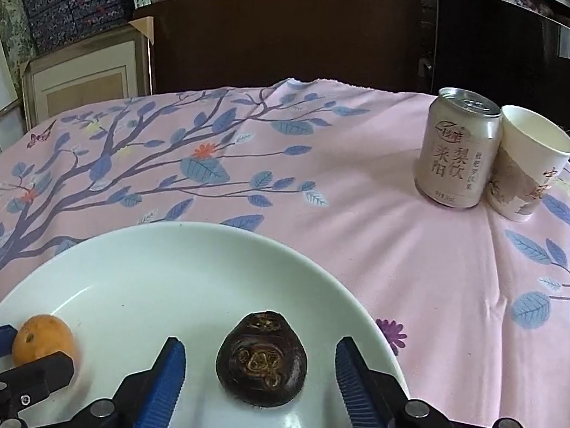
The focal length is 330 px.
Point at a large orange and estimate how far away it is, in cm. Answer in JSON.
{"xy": [45, 334], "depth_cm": 15.5}
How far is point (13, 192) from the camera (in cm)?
33.9
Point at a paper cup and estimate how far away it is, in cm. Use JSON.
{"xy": [536, 149], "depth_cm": 17.6}
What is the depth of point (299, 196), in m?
0.270
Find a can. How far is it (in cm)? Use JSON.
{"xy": [464, 125], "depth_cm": 19.6}
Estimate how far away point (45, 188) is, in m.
0.329
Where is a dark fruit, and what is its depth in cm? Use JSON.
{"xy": [261, 366], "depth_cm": 14.8}
